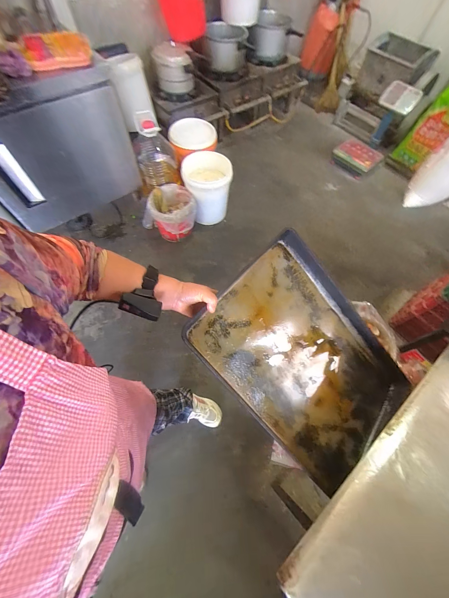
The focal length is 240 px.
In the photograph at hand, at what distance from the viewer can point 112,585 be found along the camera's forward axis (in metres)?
0.880

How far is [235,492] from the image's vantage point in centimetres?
105.7

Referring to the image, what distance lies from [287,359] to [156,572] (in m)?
1.035

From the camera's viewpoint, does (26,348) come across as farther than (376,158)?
No

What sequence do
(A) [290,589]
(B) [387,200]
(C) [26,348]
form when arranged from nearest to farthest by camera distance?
(C) [26,348] → (A) [290,589] → (B) [387,200]

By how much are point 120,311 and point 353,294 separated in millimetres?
1385

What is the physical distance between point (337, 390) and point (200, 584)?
973mm

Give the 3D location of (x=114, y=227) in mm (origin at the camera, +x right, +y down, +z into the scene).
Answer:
(-776, -504, 1703)

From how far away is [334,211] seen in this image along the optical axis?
1.877m

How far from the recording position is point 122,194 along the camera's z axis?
159.8 centimetres

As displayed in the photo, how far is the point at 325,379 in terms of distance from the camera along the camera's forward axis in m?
0.635

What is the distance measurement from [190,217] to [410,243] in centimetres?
164.5

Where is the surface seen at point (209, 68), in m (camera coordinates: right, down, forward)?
(-0.104, -1.645, 1.721)

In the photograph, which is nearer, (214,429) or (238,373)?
(238,373)

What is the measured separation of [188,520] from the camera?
1004mm

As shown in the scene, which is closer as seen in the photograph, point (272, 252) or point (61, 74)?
point (272, 252)

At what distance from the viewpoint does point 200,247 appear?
5.243 ft

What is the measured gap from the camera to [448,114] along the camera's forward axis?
1.676 meters

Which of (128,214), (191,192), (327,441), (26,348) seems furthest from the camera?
(128,214)

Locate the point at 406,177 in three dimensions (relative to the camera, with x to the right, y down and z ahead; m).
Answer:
(1.502, -1.001, 1.993)

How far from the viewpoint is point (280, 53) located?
203.6 centimetres

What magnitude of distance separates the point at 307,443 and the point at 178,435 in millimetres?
759

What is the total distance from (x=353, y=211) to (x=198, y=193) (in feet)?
4.146
